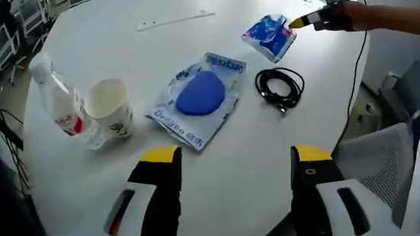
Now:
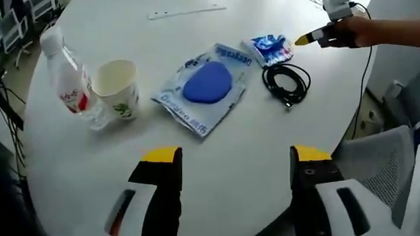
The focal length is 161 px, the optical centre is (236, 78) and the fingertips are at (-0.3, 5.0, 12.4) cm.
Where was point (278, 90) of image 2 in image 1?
[272, 96]
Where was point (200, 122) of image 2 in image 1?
[195, 135]
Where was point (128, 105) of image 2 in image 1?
[123, 124]
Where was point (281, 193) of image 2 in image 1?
[282, 198]
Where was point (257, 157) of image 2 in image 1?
[254, 166]
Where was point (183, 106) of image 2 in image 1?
[177, 120]
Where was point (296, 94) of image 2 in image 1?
[290, 98]
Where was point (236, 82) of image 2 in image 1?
[229, 91]
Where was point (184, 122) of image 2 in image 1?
[180, 136]
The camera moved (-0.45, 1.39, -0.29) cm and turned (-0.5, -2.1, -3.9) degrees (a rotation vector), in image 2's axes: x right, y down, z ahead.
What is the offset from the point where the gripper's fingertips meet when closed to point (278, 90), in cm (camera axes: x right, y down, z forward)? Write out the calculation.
Same point in image 1: (272, 96)
Lens distortion: small
Without the rotation = (272, 96) rotated by (0.5, 2.1, 3.9) degrees = (277, 97)
Disparity in y = 97 - 90 = 7 px, too small to triangulate
Depth ~ 31.8 cm
Right of the camera ~ 8.5 cm
Down from the camera ~ 2.5 cm
From the fingertips = (right, down, depth) - fingertips = (8.5, 2.5, 31.8) - (-0.3, 5.0, 12.4) = (8.8, -2.5, 19.4) cm
Between the fingers? no
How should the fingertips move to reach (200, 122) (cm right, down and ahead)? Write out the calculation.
Same point in image 1: (195, 135)
Lens distortion: small
Without the rotation = (195, 135) rotated by (0.5, 2.1, 3.9) degrees = (198, 130)
Disparity in y = 130 - 122 = 8 px, too small to triangulate
Depth ~ 24.0 cm
Right of the camera ~ -5.6 cm
Down from the camera ~ 7.0 cm
From the fingertips = (right, down, depth) - fingertips = (-5.6, 7.0, 24.0) - (-0.3, 5.0, 12.4) = (-5.3, 2.0, 11.6) cm
Between the fingers? no
